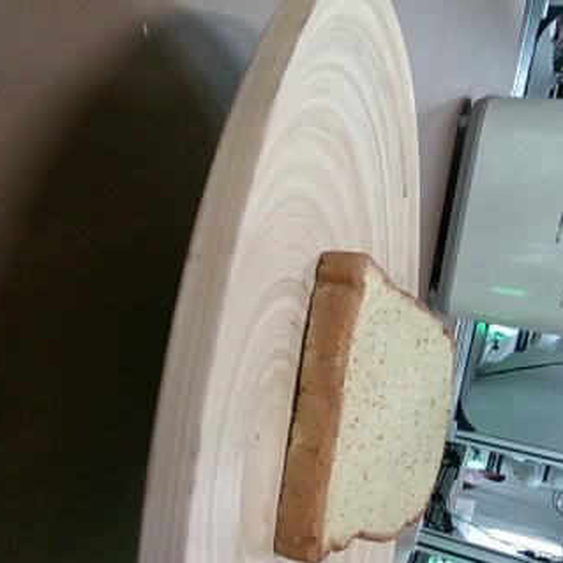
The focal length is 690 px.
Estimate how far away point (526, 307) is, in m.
0.747
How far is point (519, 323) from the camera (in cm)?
76.6
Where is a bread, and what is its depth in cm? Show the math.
Location: (373, 403)
Edge pixels: (352, 539), (392, 283)
Size in the image = √((392 − 352)² + (539 − 283)²) = 259 px
Physical size ≈ 10.6 cm
Distance = focal length × physical size ÷ size in the image = 690 × 10.6 ÷ 259 = 28.2 cm
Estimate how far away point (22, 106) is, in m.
0.142
